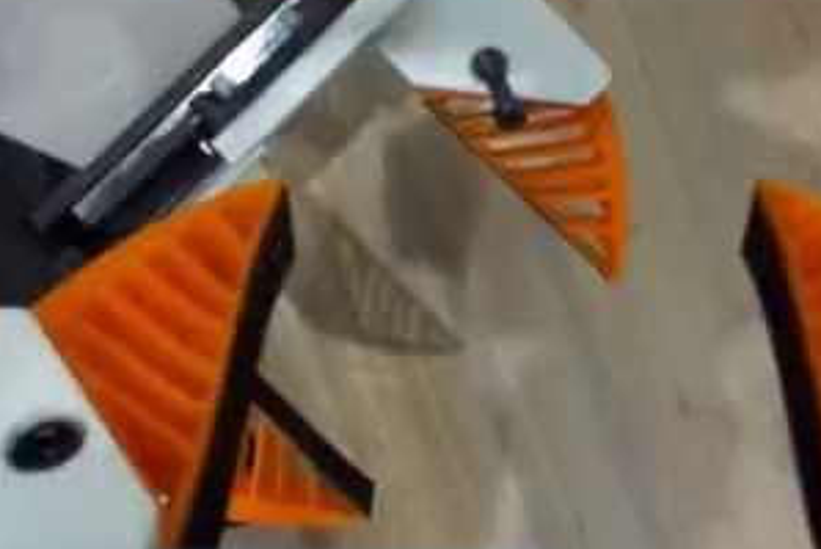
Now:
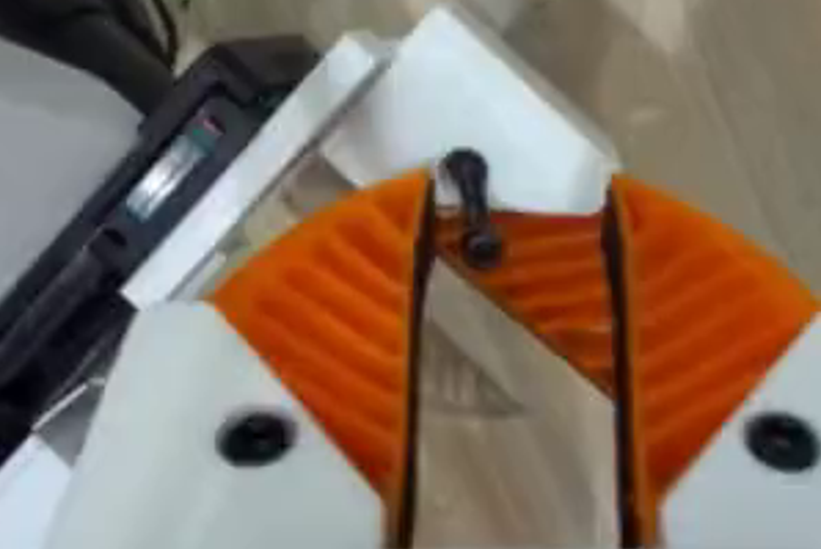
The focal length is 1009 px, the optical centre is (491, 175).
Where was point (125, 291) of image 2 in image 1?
[216, 144]
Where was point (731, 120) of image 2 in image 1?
[654, 93]
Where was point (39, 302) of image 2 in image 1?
[140, 148]
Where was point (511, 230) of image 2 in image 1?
[527, 105]
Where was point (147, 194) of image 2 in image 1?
[242, 62]
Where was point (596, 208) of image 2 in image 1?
[587, 100]
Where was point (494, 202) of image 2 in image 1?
[511, 88]
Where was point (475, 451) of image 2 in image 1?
[418, 386]
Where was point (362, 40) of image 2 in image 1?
out of view
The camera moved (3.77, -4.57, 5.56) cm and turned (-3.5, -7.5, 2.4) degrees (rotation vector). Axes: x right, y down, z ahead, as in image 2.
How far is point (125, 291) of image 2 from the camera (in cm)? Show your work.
In image 1: (216, 144)
Lens distortion: small
With the camera's turn undone = (216, 144) rotated by (3.5, 7.5, -2.4) degrees = (351, 92)
Parallax in x = 351 - 125 = 226 px
Pixels from centre = 351 - 491 = -140 px
Depth = (focal length * move right - pixels from centre * move ahead) / parallax = (1009 * 3.77 - (-140) * 5.56) / 226 = (3803.93 - (-778.4)) / 226 = 4582.33 / 226 = 20.3 cm
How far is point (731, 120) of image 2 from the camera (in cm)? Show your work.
In image 1: (654, 93)
Lens distortion: small
With the camera's turn undone = (654, 93) rotated by (3.5, 7.5, -2.4) degrees = (790, 17)
Parallax in y = 17 - 120 = -103 px
Pixels from centre = 17 - 175 = -158 px
Depth = (focal length * move down - pixels from centre * move ahead) / parallax = (1009 * (-4.57) - (-158) * 5.56) / (-103) = (-4611.13 - (-878.48)) / (-103) = -3732.65 / (-103) = 36.2 cm
